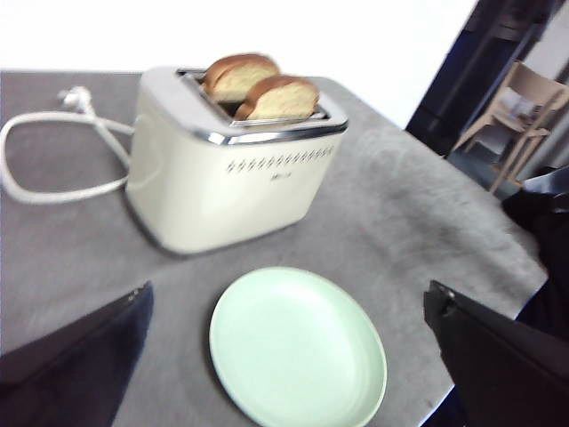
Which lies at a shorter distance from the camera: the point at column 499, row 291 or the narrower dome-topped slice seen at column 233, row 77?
the narrower dome-topped slice seen at column 233, row 77
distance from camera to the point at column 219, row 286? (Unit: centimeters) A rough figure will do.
~48 centimeters
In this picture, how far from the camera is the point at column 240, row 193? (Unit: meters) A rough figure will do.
~0.46 meters
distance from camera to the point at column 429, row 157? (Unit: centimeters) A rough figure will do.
~101 centimeters
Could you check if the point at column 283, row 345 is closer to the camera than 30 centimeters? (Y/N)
N
